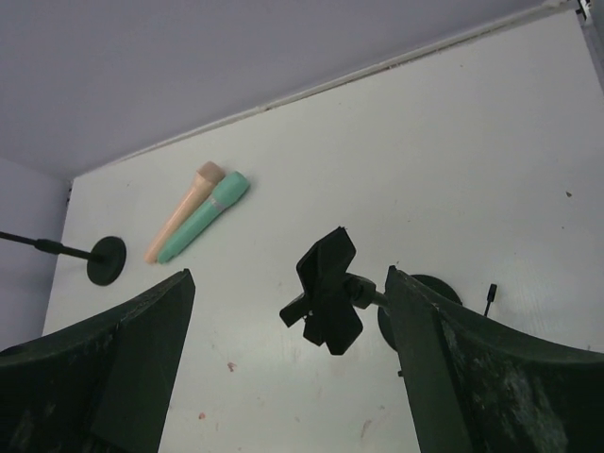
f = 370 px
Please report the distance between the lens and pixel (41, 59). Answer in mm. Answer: about 609 mm
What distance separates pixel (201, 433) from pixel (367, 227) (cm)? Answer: about 41.7 cm
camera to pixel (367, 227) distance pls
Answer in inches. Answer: about 22.0 in
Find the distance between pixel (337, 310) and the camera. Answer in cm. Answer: about 22.8 cm
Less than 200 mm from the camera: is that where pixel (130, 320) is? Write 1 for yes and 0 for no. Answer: 1
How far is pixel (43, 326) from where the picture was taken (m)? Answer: about 0.848 m
